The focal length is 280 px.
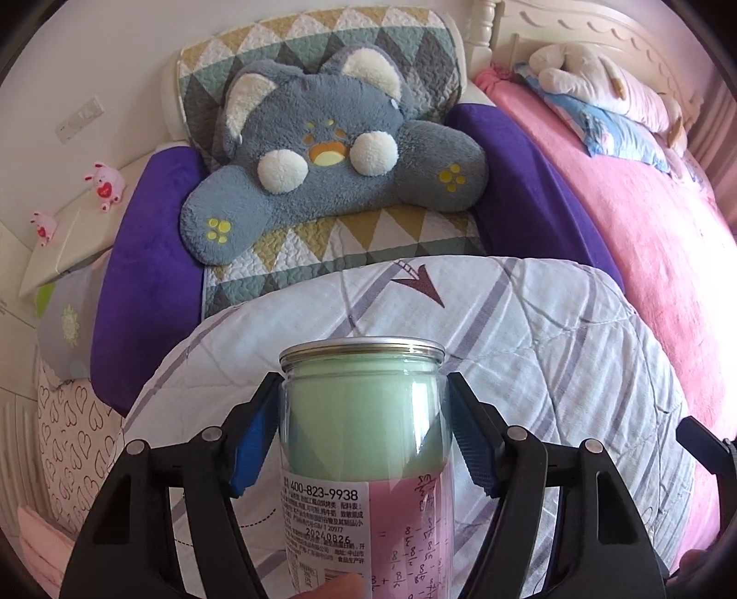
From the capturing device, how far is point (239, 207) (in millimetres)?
493

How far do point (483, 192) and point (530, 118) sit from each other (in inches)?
12.03

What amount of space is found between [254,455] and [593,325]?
0.210 metres

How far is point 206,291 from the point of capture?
54.1cm

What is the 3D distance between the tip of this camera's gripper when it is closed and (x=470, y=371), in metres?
0.061

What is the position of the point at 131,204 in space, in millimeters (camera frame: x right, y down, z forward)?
(-493, -212, 428)

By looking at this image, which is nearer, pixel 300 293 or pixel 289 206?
pixel 300 293

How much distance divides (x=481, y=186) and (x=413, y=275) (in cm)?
44.4

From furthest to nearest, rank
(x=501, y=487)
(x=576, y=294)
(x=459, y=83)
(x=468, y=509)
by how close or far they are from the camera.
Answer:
(x=459, y=83)
(x=576, y=294)
(x=468, y=509)
(x=501, y=487)

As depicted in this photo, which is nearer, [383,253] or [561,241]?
[561,241]

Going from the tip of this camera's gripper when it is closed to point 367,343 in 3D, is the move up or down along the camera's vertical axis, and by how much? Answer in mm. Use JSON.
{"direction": "up", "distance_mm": 23}

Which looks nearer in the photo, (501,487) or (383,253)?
(501,487)

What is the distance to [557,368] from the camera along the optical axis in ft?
0.459

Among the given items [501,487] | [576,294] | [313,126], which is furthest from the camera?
[313,126]

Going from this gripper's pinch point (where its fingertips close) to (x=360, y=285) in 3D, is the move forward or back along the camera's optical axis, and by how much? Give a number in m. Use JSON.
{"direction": "forward", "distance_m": 0.040}

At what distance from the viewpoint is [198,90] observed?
42.9 cm

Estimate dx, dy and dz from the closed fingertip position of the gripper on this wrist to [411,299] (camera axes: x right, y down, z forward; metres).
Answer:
(0.029, -0.037, 0.033)

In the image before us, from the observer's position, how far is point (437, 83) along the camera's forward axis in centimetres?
50.7

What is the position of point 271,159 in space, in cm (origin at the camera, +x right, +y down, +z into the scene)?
(-16.9, -27.0, 46.4)

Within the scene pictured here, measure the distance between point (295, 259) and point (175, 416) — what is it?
0.468m

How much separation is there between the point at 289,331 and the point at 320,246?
45.1 centimetres

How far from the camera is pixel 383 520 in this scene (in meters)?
0.067

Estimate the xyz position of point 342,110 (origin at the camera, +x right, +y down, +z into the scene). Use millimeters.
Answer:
(-38, -362, 443)

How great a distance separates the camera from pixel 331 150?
48.3 cm

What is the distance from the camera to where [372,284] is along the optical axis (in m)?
0.170

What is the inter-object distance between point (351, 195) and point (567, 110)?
64.5cm

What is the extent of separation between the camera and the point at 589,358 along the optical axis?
13.9 cm
